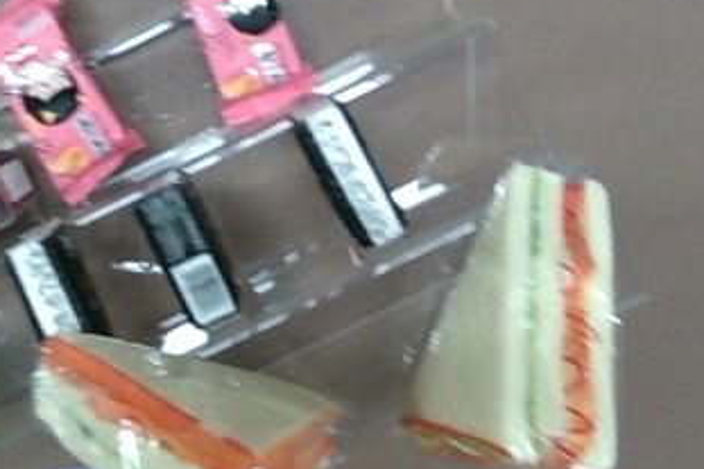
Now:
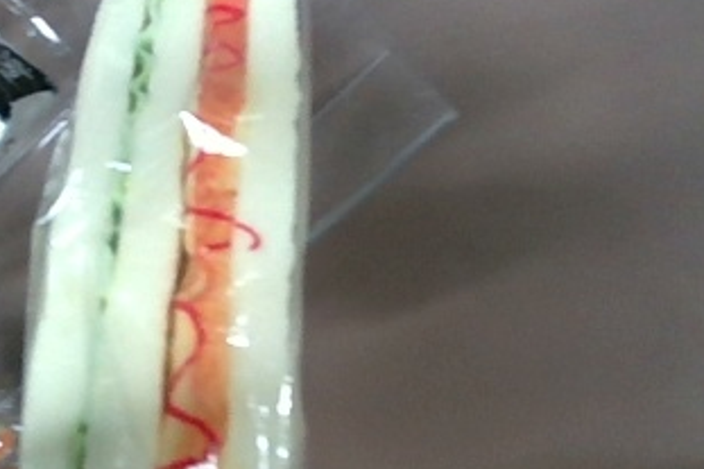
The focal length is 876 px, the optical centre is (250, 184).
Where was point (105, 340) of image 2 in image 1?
[534, 365]
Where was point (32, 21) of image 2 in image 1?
hidden
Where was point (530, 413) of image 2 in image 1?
out of view
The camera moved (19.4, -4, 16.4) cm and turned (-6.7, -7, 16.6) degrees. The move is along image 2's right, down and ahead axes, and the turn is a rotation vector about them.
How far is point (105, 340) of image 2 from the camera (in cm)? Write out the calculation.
Same point in image 1: (534, 365)
Lens distortion: small
Without the rotation = (534, 365) rotated by (6.7, 7, -16.6) degrees = (680, 161)
Parallax in x = 680 - 105 = 575 px
Pixels from centre = 680 - 250 = 430 px
Depth = (focal length * move right - pixels from centre * move ahead) / parallax = (876 * 19.4 - 430 * 16.4) / 575 = (16994.4 - 7052) / 575 = 9942.4 / 575 = 17.3 cm
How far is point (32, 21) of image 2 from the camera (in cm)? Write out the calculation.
Same point in image 1: hidden, so can't triangulate
Depth ≈ 38.6 cm
